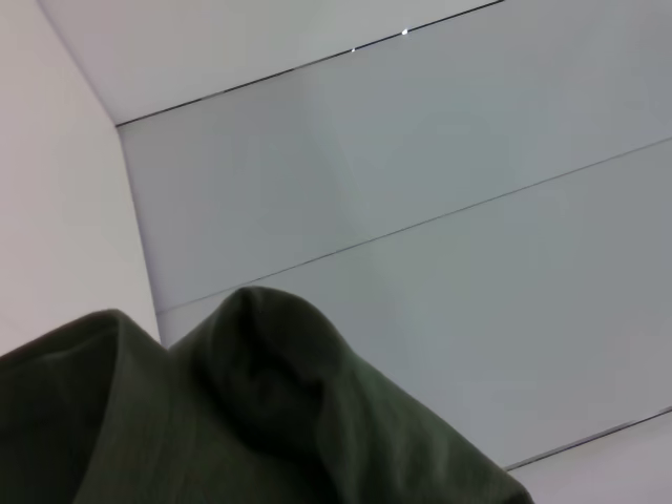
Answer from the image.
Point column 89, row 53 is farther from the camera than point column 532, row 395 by 13 cm.
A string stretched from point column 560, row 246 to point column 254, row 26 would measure 59 cm.
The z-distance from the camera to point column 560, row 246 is 94 cm.
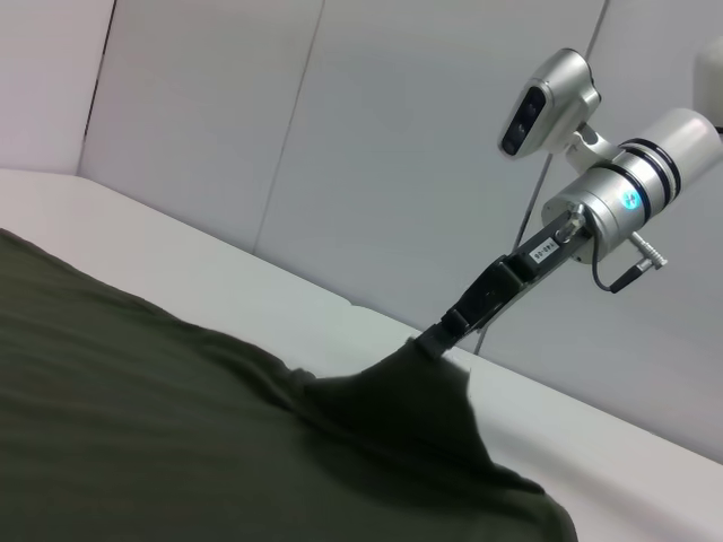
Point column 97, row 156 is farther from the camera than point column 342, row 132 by 19 cm.
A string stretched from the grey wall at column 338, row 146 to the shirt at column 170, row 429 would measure 59 cm.
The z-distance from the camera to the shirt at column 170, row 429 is 47 cm.
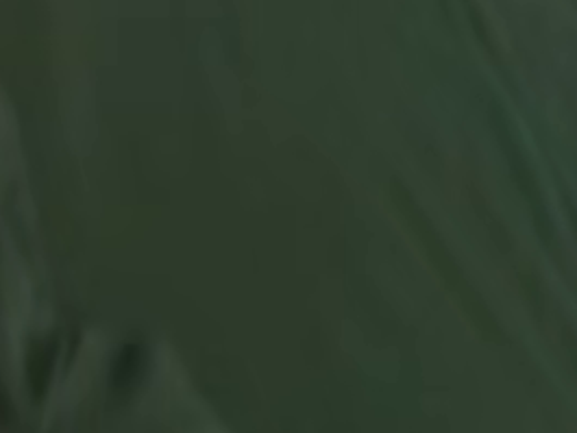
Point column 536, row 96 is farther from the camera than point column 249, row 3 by 11 cm.
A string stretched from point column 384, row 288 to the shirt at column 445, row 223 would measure 5 cm.
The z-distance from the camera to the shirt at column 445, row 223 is 38 cm.
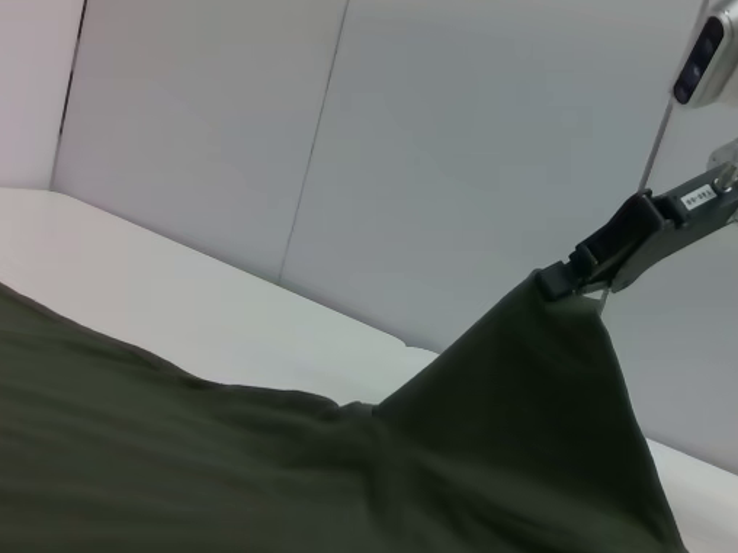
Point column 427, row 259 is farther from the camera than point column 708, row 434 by 13 cm.
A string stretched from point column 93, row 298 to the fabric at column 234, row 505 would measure 37 cm.
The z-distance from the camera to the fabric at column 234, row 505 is 50 cm.
